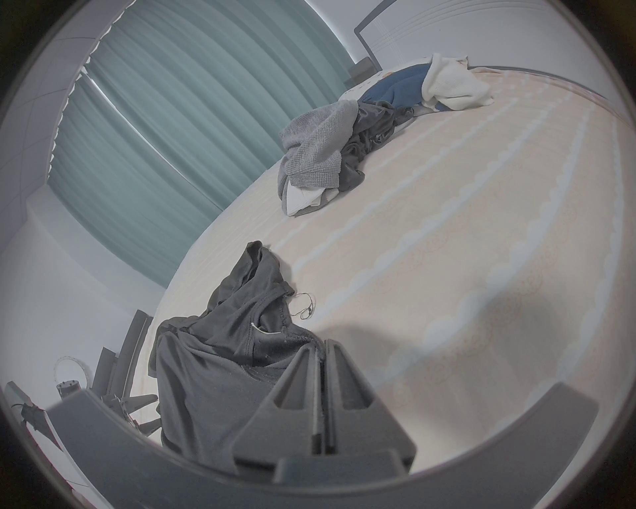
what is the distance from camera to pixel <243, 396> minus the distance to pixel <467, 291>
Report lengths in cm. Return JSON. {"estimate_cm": 3.5}
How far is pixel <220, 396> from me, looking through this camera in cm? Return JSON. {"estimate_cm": 13.8}
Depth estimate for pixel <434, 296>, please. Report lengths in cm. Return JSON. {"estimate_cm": 10.6}
